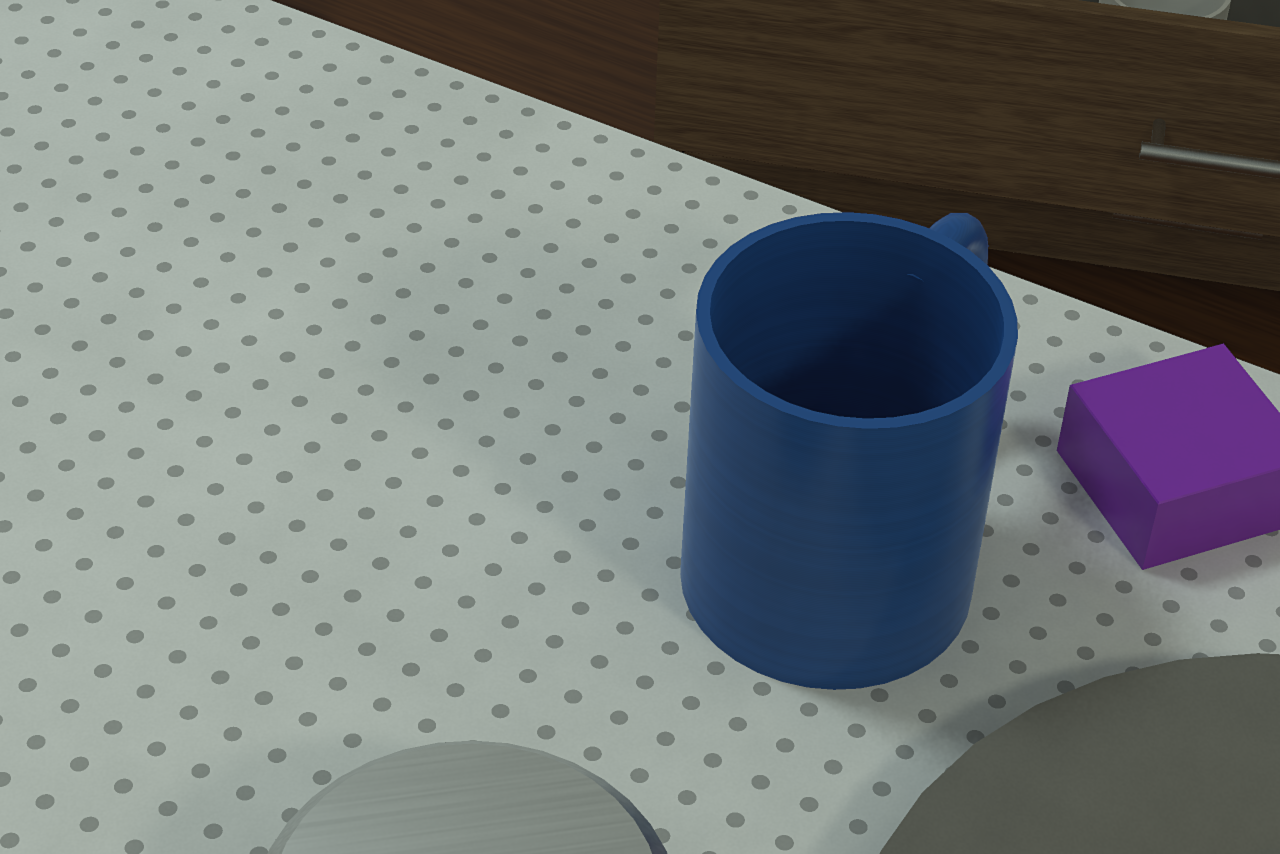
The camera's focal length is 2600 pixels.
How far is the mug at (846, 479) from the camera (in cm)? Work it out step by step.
Physical size: about 10.9 cm
Opposite edges: (834, 689), (863, 213)
Size in the image = sqrt((863 - 834)^2 + (689 - 213)^2) = 477 px
Depth = focal length * physical size / size in the image = 2600 * 10.9 / 477 = 59.4 cm
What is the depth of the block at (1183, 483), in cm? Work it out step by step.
Physical size: about 4.9 cm
Opposite edges: (1148, 364), (1203, 551)
Size in the image = sqrt((1203 - 1148)^2 + (551 - 364)^2) = 195 px
Depth = focal length * physical size / size in the image = 2600 * 4.9 / 195 = 65.3 cm
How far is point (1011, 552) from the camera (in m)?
0.630
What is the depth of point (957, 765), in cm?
56.4
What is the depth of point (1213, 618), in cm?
61.7
